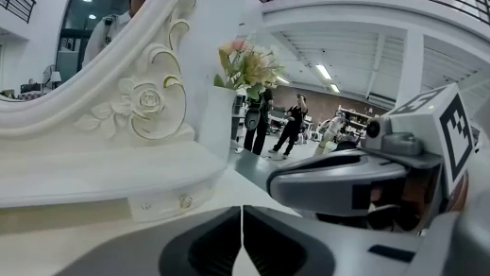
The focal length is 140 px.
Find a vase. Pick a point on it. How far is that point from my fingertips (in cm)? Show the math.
Where the fingertips would meet: pixel (248, 205), depth ≈ 11.0 cm
Vase: pixel (214, 131), depth ≈ 35.4 cm
Forward = object depth − fingertip depth = 35.4 − 11.0 = 24.4 cm
Right of the fingertips ≈ -6.9 cm
Down from the fingertips ≈ -7.3 cm
Total distance = √(forward² + right² + down²) = √(24.4² + (-6.9)² + (-7.3)²) = 26.4 cm
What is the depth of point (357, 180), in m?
0.070
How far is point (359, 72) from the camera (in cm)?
297.8
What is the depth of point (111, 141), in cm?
21.2
